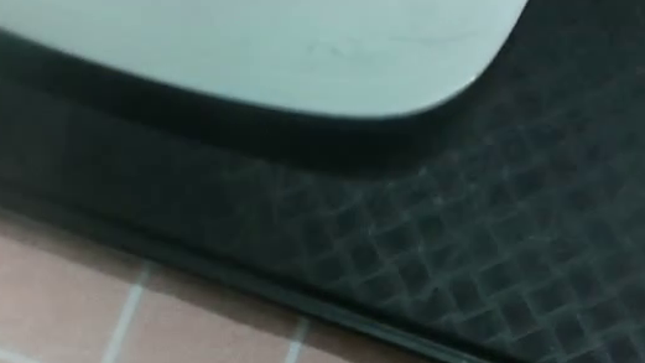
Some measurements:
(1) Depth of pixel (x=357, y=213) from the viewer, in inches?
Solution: Roughly 13.1 in
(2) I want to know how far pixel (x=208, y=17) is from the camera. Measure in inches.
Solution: Roughly 13.8 in
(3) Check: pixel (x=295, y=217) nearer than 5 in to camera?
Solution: No
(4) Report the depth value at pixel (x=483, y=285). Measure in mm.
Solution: Roughly 328 mm
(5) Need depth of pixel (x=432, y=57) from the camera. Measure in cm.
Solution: Roughly 32.6 cm
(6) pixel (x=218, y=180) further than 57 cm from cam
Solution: No
